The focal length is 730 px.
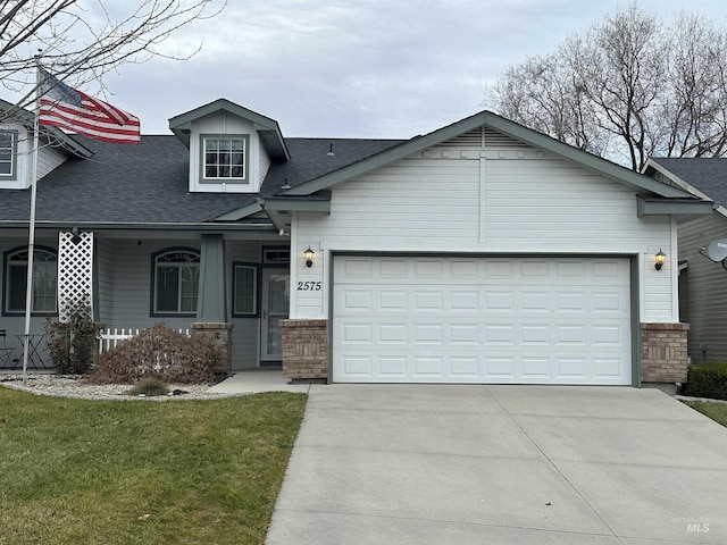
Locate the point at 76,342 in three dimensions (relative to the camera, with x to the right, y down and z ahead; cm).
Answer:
(-516, 126, 1316)

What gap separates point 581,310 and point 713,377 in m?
2.14

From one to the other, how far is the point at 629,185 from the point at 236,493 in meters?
8.17

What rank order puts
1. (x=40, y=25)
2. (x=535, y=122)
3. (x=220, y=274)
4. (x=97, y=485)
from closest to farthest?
1. (x=40, y=25)
2. (x=97, y=485)
3. (x=220, y=274)
4. (x=535, y=122)

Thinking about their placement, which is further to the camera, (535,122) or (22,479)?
(535,122)

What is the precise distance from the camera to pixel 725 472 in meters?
7.12

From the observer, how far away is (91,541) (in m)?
4.66

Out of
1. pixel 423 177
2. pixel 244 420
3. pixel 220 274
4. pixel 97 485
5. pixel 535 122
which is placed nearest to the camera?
pixel 97 485

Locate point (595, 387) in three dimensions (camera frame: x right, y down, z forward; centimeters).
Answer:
(360, 179, 1134)

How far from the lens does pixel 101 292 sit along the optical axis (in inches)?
579

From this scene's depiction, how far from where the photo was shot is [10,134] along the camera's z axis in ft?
21.1

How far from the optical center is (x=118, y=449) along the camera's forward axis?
6910 mm

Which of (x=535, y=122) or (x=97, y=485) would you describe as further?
(x=535, y=122)

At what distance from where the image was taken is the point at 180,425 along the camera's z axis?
7906 millimetres

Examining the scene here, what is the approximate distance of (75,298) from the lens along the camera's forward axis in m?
13.6

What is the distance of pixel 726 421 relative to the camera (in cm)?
916

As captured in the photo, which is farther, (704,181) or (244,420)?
(704,181)

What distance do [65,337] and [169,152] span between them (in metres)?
6.51

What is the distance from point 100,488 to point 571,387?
7.73m

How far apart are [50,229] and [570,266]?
9.56 m

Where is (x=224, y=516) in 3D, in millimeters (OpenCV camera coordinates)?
(-1012, 1772, 5320)

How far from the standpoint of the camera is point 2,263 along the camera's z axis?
15195 millimetres

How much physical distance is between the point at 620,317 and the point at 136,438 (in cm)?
761
